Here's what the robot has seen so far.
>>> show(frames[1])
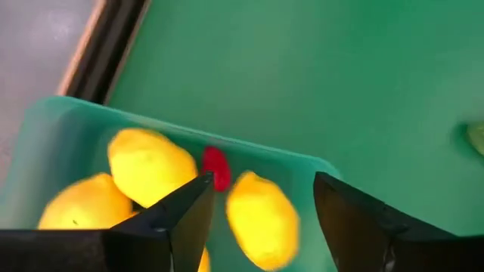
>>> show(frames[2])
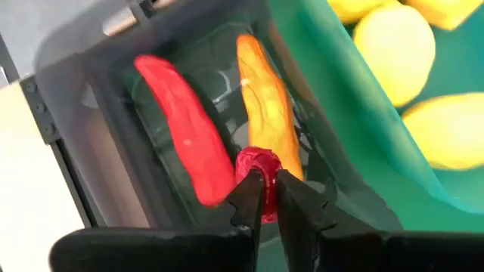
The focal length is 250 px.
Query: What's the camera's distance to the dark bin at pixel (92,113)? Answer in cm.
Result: Roughly 20.3 centimeters.
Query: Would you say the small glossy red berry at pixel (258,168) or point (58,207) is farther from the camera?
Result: Point (58,207), I'd say.
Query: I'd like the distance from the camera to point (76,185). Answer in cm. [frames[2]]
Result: Looks like 21.9 centimeters.
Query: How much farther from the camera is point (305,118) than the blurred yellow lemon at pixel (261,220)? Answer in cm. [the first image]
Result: Point (305,118) sits 5.6 centimeters further back.
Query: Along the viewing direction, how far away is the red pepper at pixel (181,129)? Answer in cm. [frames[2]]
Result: The red pepper at pixel (181,129) sits about 18.3 centimeters away.
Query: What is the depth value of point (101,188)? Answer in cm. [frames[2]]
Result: Looks like 21.7 centimeters.
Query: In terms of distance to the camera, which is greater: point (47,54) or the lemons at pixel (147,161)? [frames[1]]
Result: That's point (47,54).
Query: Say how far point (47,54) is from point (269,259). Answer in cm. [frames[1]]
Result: Roughly 23.7 centimeters.
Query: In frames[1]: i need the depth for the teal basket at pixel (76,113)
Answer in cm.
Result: Looks like 15.9 centimeters.
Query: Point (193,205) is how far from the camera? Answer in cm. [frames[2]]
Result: Roughly 21.2 centimeters from the viewpoint.
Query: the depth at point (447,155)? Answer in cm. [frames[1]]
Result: Somewhere near 22.9 centimeters.
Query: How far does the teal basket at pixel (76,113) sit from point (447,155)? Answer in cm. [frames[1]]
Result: I get 31.2 centimeters.
